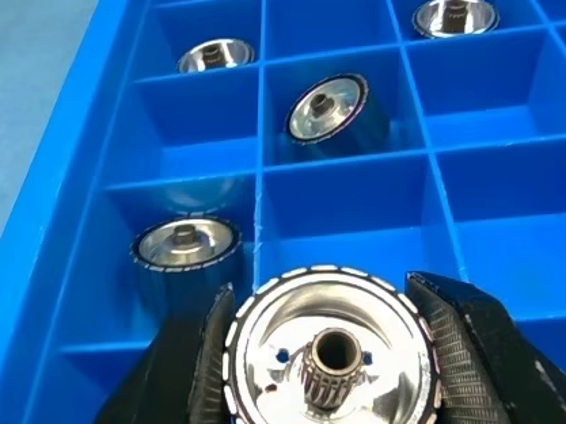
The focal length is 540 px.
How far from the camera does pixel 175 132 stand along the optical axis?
216mm

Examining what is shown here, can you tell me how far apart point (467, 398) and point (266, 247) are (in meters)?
0.087

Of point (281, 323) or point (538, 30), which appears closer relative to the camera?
point (281, 323)

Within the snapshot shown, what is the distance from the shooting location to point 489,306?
0.274ft

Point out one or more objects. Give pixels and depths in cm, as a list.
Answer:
- held roller (186,249): 15.6 cm
- metal roller (333,374): 8.0 cm

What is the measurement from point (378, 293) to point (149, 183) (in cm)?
9.2

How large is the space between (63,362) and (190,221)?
0.059m

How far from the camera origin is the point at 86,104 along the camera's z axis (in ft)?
0.524

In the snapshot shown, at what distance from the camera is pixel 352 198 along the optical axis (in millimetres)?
170

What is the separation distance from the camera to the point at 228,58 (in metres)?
0.223

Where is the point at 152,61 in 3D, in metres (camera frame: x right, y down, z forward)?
(-0.053, -0.061, 0.218)

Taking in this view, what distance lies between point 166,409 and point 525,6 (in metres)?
0.197

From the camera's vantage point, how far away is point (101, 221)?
0.154 m

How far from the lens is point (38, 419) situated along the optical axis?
0.109m

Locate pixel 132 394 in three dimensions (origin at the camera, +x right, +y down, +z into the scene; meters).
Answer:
(-0.020, 0.024, 0.070)

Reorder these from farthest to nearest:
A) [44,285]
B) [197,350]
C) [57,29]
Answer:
1. [57,29]
2. [44,285]
3. [197,350]

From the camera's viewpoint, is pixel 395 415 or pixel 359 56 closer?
pixel 395 415

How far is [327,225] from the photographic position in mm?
179
